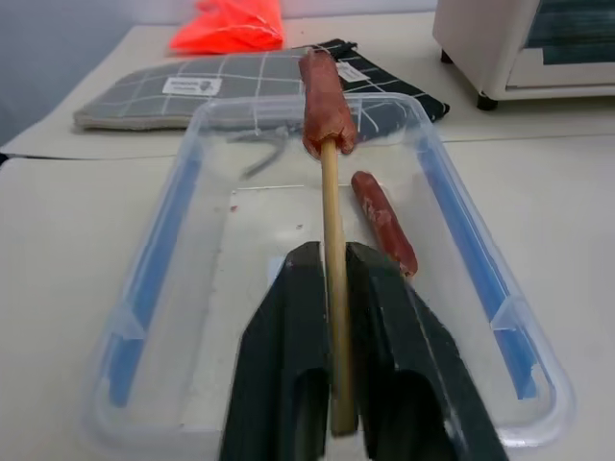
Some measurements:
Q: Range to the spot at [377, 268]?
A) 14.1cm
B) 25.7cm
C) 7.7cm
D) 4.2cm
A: C) 7.7cm
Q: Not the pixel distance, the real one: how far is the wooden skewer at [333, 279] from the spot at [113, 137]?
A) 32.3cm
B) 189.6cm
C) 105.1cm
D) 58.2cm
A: A) 32.3cm
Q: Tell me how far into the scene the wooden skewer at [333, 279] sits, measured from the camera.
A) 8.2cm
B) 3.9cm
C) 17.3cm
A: A) 8.2cm
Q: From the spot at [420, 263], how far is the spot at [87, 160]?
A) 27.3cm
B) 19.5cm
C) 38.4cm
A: A) 27.3cm
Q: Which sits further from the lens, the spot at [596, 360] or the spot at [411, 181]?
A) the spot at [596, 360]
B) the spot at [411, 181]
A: B) the spot at [411, 181]
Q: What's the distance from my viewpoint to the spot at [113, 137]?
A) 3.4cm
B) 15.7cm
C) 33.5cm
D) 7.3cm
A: C) 33.5cm
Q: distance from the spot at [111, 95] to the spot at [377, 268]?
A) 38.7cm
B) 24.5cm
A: A) 38.7cm
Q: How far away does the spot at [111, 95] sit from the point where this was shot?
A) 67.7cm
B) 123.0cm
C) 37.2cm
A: C) 37.2cm
